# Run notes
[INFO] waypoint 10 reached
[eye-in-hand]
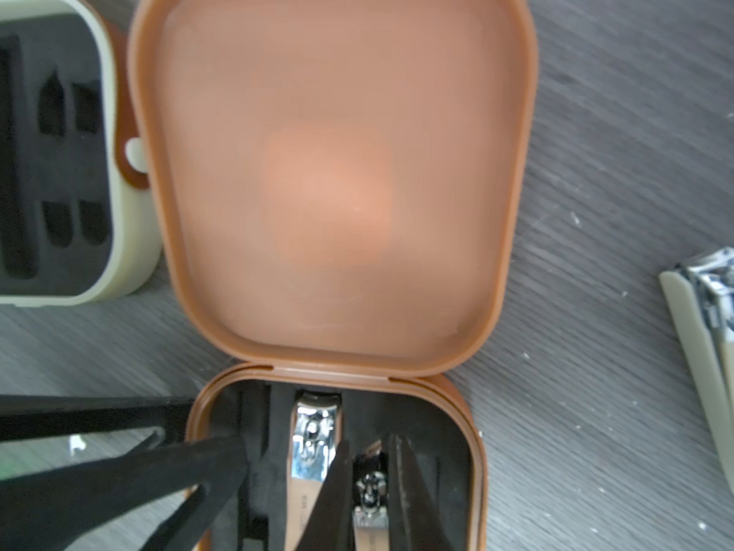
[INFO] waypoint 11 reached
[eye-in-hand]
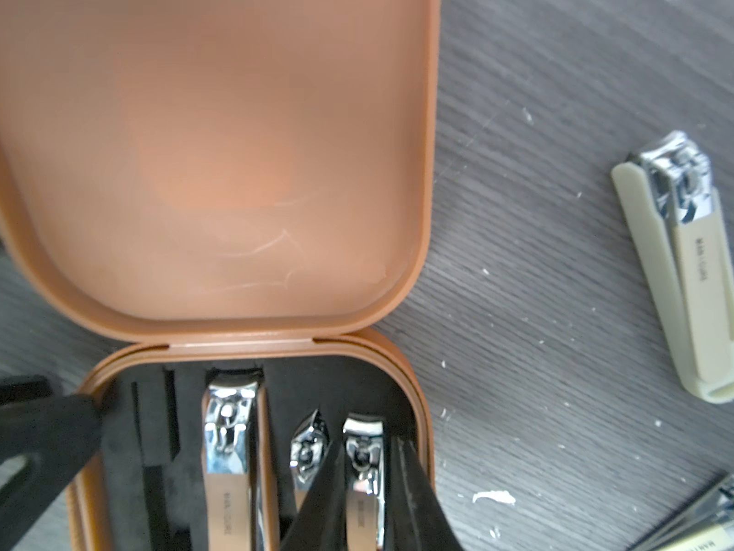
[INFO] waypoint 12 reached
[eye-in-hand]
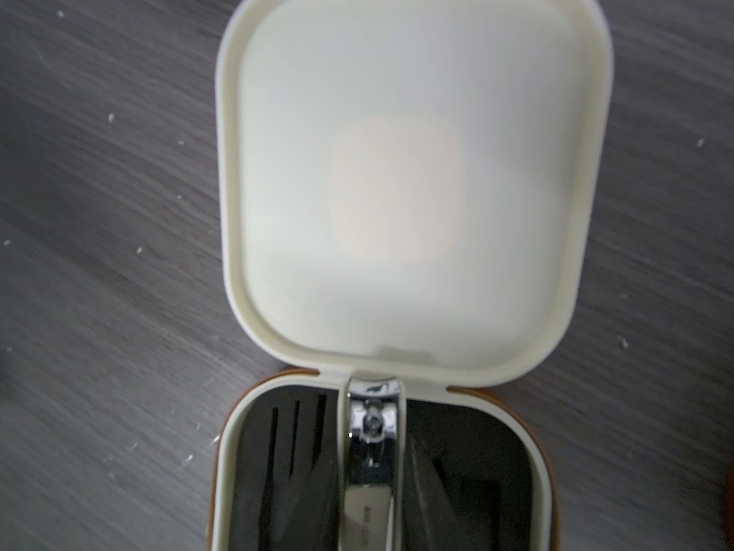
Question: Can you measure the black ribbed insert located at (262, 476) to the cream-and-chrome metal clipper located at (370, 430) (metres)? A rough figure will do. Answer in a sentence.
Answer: The actual distance between the black ribbed insert located at (262, 476) and the cream-and-chrome metal clipper located at (370, 430) is close to 0.07 meters.

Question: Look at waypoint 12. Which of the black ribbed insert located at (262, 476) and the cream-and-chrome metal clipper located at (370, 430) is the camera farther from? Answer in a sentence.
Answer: From the camera's viewpoint, the farther of the black ribbed insert located at (262, 476) and the cream-and-chrome metal clipper located at (370, 430) is the black ribbed insert.

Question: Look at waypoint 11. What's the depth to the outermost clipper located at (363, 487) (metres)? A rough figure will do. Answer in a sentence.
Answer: Along the camera's viewing axis, the outermost clipper located at (363, 487) is 0.09 meters out.

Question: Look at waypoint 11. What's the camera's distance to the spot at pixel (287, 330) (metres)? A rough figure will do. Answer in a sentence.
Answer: The camera depth at the spot at pixel (287, 330) is 0.09 meters.

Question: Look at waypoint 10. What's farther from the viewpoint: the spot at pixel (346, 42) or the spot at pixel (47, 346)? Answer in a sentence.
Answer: Comparing the spot at pixel (346, 42) with the spot at pixel (47, 346), the object at greater depth is the spot at pixel (47, 346).

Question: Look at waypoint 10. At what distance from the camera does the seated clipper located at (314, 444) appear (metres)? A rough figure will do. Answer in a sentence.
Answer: From the lens, the seated clipper located at (314, 444) is about 0.11 meters away.

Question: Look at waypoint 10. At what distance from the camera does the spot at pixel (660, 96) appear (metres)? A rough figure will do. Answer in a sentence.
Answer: The depth of the spot at pixel (660, 96) is 0.10 meters.

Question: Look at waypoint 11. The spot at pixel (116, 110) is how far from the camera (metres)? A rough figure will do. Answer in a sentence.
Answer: Relative to the camera, the spot at pixel (116, 110) sits at a depth of 0.08 meters.

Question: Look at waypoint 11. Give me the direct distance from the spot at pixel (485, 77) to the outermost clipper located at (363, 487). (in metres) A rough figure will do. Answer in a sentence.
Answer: The straight-line distance between the spot at pixel (485, 77) and the outermost clipper located at (363, 487) is 0.12 meters.

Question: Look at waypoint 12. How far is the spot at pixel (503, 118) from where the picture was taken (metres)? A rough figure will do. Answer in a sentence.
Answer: Relative to the camera, the spot at pixel (503, 118) sits at a depth of 0.10 meters.

